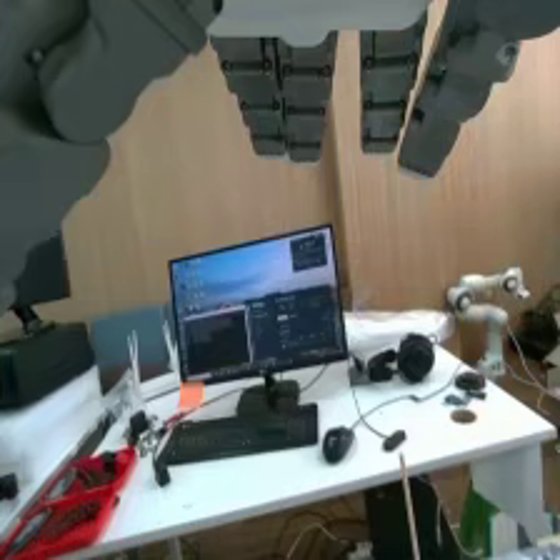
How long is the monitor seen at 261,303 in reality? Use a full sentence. The real-world length of the monitor seen at 261,303 comes to approximately 53.4 cm.
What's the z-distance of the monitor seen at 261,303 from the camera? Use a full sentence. The monitor seen at 261,303 appears at a camera distance of 110.0 cm.
